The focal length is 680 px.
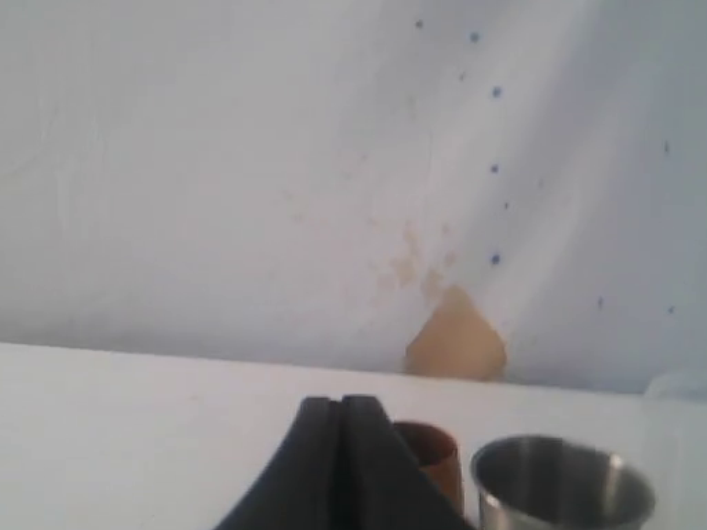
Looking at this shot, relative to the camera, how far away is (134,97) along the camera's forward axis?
72.8 centimetres

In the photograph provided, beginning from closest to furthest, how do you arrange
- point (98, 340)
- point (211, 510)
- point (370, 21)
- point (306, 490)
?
point (306, 490)
point (211, 510)
point (370, 21)
point (98, 340)

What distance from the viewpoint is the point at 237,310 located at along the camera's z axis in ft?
2.58

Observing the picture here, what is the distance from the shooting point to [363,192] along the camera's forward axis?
0.73m

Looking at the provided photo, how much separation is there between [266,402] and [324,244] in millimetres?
184

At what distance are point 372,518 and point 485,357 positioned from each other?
0.71 meters

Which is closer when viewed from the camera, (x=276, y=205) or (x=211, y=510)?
(x=211, y=510)

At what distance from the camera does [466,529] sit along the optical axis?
3.04 inches

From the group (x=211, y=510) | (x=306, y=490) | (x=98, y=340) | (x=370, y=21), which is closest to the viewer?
(x=306, y=490)

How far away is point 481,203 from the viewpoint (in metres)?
0.72

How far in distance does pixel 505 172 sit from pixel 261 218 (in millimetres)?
267

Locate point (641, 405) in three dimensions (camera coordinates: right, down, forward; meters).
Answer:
(0.297, 0.145, 0.721)

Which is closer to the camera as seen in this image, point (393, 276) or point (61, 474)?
point (61, 474)

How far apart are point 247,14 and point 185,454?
1.430 ft

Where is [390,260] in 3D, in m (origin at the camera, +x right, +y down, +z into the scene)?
(0.041, -0.005, 0.750)

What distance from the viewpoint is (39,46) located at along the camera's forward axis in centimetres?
72.2

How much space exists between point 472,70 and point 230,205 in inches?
11.57

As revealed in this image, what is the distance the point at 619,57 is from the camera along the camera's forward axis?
66.5cm

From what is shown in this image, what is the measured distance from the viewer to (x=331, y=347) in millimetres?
788

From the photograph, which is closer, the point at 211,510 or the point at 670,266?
the point at 211,510

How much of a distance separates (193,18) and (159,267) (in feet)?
0.92

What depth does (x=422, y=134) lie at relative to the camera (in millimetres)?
707

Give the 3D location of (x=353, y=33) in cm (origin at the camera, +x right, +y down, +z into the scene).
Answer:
(0.0, -23.5, 68.6)
